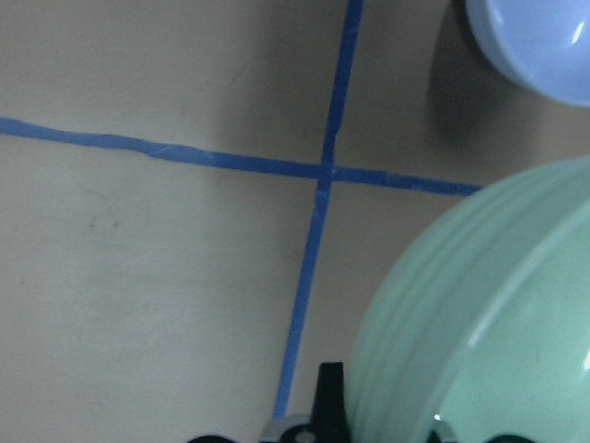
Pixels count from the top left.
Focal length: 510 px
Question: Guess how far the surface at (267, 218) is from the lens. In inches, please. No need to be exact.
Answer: around 14in

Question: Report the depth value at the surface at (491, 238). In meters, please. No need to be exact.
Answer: around 0.10m

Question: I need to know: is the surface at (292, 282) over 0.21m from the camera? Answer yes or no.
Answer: yes

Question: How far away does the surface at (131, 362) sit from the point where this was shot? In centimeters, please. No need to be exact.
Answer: around 36cm

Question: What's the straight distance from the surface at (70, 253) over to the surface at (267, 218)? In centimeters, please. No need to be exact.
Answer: around 13cm

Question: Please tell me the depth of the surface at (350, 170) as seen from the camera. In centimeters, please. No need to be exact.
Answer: around 35cm

